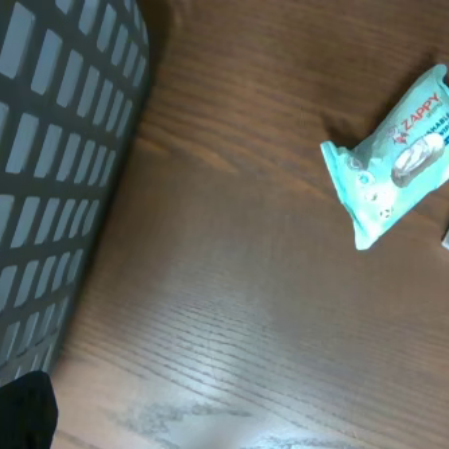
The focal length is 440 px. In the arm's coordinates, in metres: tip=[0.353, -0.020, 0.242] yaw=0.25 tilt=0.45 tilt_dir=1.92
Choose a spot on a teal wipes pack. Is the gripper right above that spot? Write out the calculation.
Teal wipes pack: at (425, 143)
Going straight down, the gripper lands at: (273, 282)
Error right in the picture ~ 0.102 m
Error up in the picture ~ 0.101 m
Picture right, in the arm's axes = (cos(yaw), sin(yaw)) = (cos(0.25), sin(0.25)) = (0.969, 0.247)
Picture up, in the arm's axes = (-sin(yaw), cos(yaw)) = (-0.247, 0.969)
Move = error right * picture right + error up * picture up = 0.102 * (0.969, 0.247) + 0.101 * (-0.247, 0.969) = (0.074, 0.123) m
New position = tip + move = (0.353, -0.020) + (0.074, 0.123) = (0.427, 0.103) m
Distance to move = sqrt(0.074**2 + 0.123**2) = 0.144 m
Lined up (within 0.02 m)? 0.144 >= 0.02, so no
